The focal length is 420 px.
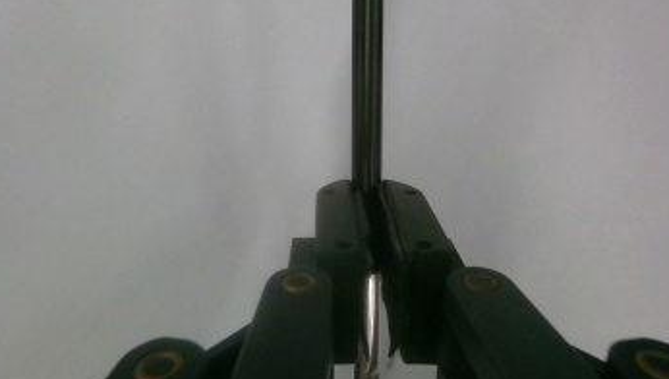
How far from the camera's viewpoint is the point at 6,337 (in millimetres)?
124

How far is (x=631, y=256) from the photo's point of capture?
16.4cm

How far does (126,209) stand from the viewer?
137mm

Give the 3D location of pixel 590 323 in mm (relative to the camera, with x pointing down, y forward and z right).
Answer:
(50, 156, 95)

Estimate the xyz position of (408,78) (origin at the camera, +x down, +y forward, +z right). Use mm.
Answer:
(-43, 163, 29)

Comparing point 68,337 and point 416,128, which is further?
point 416,128

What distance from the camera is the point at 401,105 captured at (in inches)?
6.30

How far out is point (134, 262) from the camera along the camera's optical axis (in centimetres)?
13.4

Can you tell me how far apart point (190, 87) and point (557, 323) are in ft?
0.519

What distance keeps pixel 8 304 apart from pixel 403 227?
12.5cm

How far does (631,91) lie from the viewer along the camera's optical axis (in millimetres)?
179

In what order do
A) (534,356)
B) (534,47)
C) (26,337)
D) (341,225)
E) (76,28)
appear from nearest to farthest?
(534,356) → (341,225) → (26,337) → (76,28) → (534,47)

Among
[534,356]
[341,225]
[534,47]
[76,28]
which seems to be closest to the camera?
[534,356]

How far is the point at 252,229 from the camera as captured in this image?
0.142 m

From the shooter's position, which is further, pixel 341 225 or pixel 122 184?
pixel 122 184

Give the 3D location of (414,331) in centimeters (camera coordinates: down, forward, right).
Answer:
(2.6, 7.7, 1.5)

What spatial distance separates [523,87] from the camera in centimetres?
17.1

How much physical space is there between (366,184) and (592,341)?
125 mm

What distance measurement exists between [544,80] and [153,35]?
0.503 feet

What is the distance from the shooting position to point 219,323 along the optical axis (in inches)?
5.32

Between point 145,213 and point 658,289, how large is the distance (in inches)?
7.57

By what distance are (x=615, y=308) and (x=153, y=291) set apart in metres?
0.167

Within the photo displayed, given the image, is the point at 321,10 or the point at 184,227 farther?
the point at 321,10
